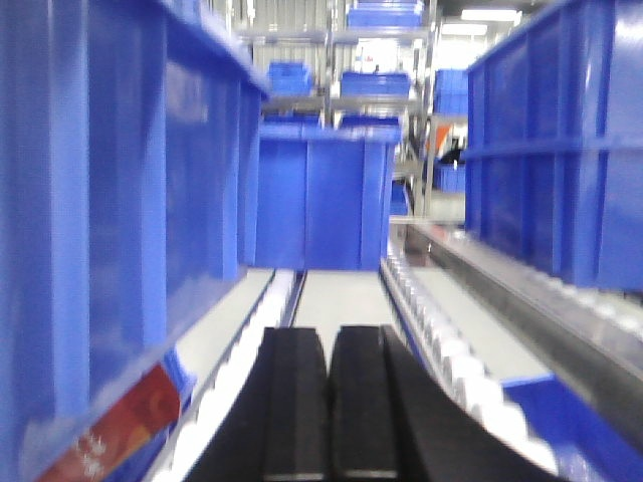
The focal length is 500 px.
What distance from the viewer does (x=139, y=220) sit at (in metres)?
0.220

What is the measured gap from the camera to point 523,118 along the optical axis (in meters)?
0.703

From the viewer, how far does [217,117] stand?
357mm

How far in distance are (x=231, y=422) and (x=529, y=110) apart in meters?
0.701

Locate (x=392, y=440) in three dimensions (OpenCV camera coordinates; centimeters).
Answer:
(1.1, 3.2, 7.5)

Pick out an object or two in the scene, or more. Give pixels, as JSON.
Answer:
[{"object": "red label", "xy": [132, 412]}]

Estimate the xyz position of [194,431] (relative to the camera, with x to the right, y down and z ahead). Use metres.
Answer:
(-0.069, 0.113, 0.274)

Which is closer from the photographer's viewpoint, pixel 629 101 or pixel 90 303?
pixel 90 303

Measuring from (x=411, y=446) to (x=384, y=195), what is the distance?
54.6cm

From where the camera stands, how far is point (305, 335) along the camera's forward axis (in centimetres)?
10.5

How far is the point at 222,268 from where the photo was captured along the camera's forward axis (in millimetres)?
396

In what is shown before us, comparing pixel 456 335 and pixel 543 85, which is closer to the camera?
pixel 456 335

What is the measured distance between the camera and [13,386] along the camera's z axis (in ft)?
0.531

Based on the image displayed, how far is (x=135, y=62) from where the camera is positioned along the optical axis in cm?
21.6

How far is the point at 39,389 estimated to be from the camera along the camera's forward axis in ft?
0.561

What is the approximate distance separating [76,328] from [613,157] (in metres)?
0.575

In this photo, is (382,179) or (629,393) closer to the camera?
(629,393)

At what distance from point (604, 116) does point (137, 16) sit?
0.525 m
